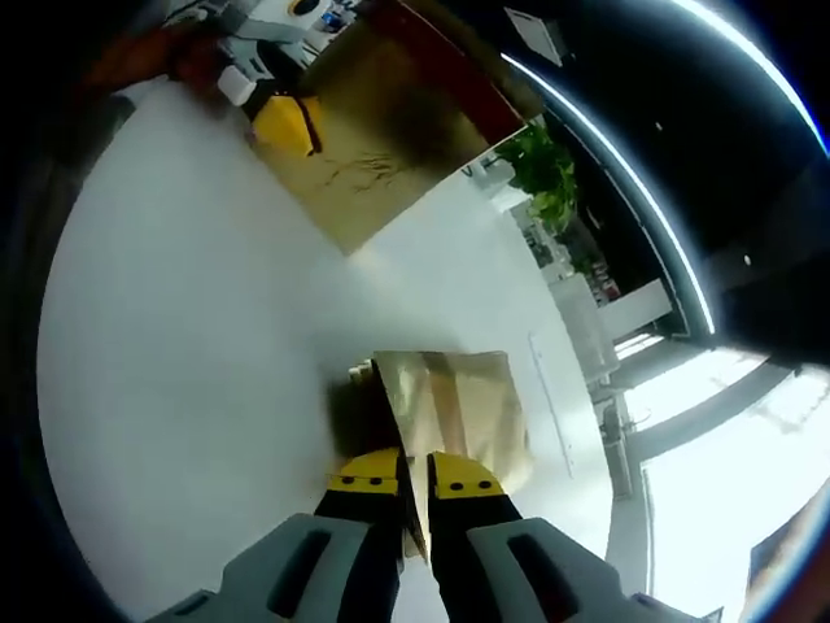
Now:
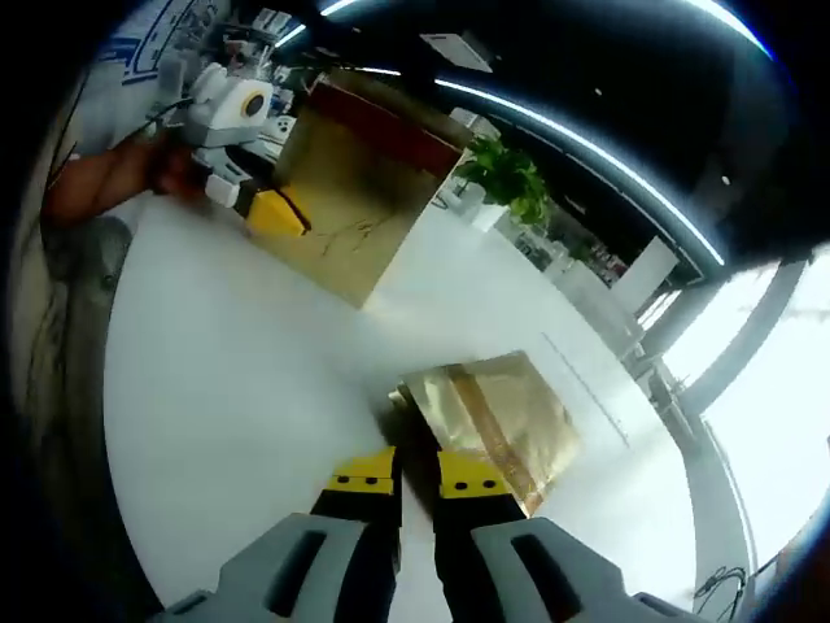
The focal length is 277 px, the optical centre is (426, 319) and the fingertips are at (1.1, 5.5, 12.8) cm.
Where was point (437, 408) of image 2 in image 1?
[406, 397]
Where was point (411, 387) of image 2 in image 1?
[382, 367]
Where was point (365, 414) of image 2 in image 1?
[314, 382]
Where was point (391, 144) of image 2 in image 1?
[447, 86]
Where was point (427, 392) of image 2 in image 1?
[400, 378]
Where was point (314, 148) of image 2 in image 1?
[356, 68]
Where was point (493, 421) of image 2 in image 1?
[460, 425]
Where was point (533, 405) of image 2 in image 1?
[501, 418]
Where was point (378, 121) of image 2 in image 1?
[441, 56]
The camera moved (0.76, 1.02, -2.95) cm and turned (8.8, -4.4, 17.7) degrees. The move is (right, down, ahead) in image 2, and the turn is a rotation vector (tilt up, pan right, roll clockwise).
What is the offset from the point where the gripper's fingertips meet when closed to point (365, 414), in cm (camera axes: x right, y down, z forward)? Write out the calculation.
Same point in image 1: (314, 382)
Lens distortion: small
With the camera's turn undone = (314, 382) rotated by (-8.8, 4.4, -17.7) degrees = (364, 455)
Parallax in y = 455 − 414 = 41 px
Pixels from centre = 455 − 319 = 136 px
Depth = (focal length × move down − pixels from centre × move ahead) ÷ parallax = (277 × 1.02 − 136 × (-2.95)) ÷ 41 = (282.54 − (-401.2)) ÷ 41 = 683.74 ÷ 41 = 16.7 cm
Right of the camera ≈ -3.9 cm
Down from the camera ≈ 6.1 cm
From the fingertips = (right, down, depth) − fingertips = (-3.9, 6.1, 16.7) − (1.1, 5.5, 12.8) = (-5.0, 0.6, 3.9) cm
Would the fingertips close on that exact spot? no
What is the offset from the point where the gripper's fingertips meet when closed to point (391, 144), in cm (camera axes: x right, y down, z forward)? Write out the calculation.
Same point in image 1: (447, 86)
Lens distortion: too large to triangulate
Depth by eye ≈ 15.8 cm
Right of the camera ≈ -2.4 cm
Down from the camera ≈ -11.8 cm
From the fingertips = (right, down, depth) − fingertips = (-2.4, -11.8, 15.8) − (1.1, 5.5, 12.8) = (-3.5, -17.3, 3.0) cm
Would the fingertips close on that exact spot? no
